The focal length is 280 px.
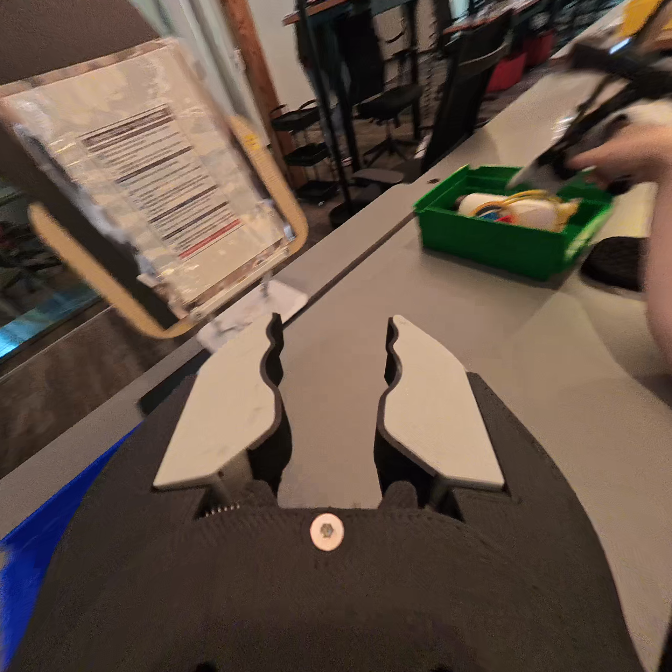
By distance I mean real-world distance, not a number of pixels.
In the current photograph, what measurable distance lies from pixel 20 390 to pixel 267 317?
9.193ft

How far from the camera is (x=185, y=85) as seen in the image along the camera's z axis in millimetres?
396

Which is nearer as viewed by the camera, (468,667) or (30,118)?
(468,667)

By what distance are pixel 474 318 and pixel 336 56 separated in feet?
8.419

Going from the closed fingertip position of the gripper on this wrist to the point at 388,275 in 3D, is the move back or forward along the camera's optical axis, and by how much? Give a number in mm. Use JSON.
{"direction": "forward", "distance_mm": 476}

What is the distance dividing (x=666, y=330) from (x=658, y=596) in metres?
0.264

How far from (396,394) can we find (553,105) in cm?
162.3

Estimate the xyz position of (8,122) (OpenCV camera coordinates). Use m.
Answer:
(-0.362, -0.236, 0.312)

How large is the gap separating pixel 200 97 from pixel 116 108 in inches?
4.39

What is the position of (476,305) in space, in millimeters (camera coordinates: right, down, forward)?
(252, -55, 504)

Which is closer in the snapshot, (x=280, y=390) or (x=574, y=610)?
(x=574, y=610)

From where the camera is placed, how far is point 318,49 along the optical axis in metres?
2.110

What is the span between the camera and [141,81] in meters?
0.369

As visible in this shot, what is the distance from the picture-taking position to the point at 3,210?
154.57 inches

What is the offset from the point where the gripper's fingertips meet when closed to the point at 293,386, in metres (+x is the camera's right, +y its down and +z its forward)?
(-0.072, 0.095, 0.338)

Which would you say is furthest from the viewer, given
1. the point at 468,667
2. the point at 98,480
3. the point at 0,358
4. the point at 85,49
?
the point at 0,358

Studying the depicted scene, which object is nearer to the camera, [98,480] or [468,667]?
[468,667]

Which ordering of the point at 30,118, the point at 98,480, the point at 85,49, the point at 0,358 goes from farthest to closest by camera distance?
the point at 0,358 > the point at 85,49 > the point at 30,118 > the point at 98,480

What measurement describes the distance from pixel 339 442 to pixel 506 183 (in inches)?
25.57

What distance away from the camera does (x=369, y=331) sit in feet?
1.716

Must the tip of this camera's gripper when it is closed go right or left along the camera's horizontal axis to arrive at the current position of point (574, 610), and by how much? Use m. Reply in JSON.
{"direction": "right", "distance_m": 0.038}

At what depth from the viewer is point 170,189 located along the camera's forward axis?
411 millimetres

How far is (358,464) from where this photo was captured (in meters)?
0.373

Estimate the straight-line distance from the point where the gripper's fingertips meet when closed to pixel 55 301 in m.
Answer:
3.643

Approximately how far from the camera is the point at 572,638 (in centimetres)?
3.9

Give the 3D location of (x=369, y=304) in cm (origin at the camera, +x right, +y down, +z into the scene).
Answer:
(6.9, -6.4, 57.2)

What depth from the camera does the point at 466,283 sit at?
0.546 meters
